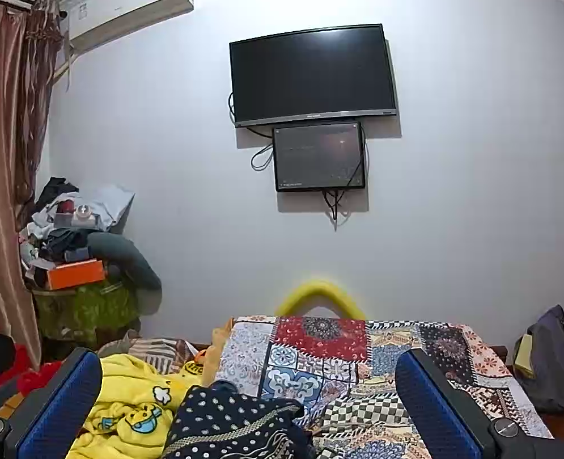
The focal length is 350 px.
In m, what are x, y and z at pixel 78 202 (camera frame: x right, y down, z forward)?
(-1.048, -0.156, 1.593)

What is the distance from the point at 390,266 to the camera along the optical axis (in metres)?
1.52

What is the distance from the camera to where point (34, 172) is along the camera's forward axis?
165.5 cm

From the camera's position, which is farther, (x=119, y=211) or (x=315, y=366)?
(x=119, y=211)

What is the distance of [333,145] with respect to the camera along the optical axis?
1.46m

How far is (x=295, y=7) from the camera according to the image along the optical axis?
147.6 cm

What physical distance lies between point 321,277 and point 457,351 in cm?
86.5

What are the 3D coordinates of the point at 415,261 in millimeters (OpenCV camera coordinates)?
(602, 133, 1491)

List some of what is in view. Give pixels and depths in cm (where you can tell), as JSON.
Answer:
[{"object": "dark bag", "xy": [551, 368]}, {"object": "dark navy patterned garment", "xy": [234, 447], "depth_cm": 44.0}, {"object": "crumpled yellow cartoon-print garment", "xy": [109, 436], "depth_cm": 49.1}, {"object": "patchwork bedcover", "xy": [370, 453], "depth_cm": 46.5}]

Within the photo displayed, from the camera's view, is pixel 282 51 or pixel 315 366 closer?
pixel 315 366

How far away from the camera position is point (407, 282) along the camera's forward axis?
1.51 meters

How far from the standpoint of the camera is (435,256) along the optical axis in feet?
4.81

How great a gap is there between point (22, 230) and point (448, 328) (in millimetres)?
1930

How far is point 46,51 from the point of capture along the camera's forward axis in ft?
5.51

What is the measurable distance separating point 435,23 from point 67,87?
2140 mm

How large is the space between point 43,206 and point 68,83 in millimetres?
857

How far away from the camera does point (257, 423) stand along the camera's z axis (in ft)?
1.63

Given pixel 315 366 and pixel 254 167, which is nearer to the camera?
pixel 315 366
